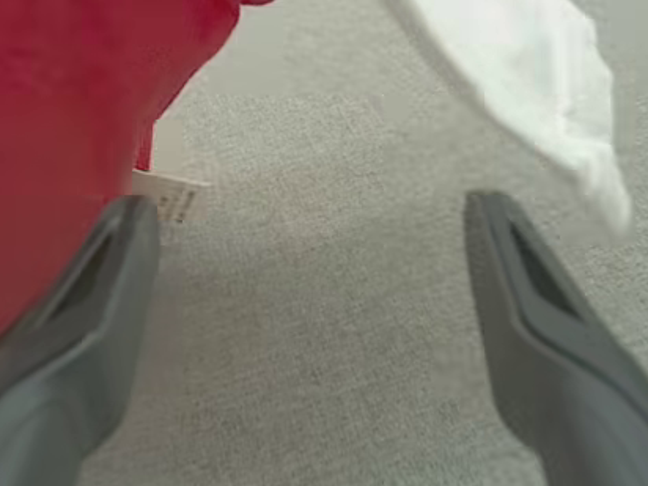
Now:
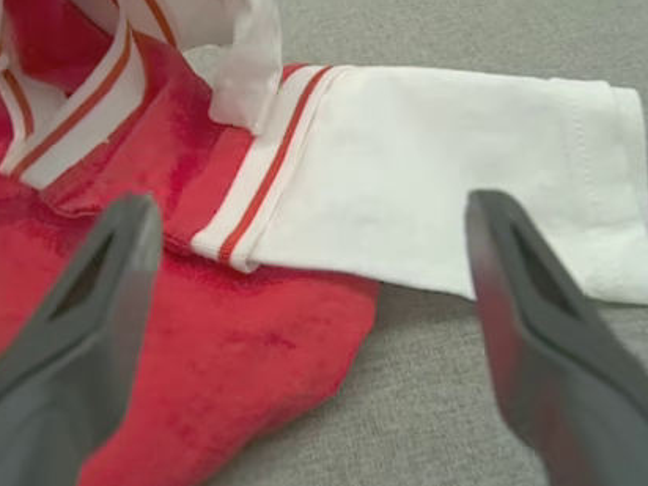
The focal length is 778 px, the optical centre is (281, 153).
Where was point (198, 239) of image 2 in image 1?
hidden
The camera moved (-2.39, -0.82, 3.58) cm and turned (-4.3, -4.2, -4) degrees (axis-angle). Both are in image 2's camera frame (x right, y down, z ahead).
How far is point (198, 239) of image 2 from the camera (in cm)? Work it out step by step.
Same point in image 1: hidden, so can't triangulate
Depth by eye ≈ 22.4 cm
